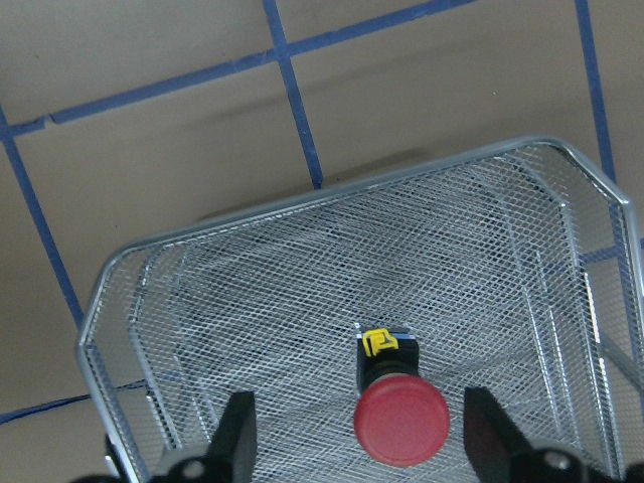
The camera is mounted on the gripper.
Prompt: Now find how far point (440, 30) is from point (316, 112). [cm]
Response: Around 11.7 centimetres

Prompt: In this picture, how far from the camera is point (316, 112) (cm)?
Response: Around 38.2 centimetres

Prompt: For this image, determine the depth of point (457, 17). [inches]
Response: Around 14.5 inches

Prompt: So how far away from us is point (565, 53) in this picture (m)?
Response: Around 0.376 metres

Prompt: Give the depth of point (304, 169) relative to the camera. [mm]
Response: Around 391 millimetres

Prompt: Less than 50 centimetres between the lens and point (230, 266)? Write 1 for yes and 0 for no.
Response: 1

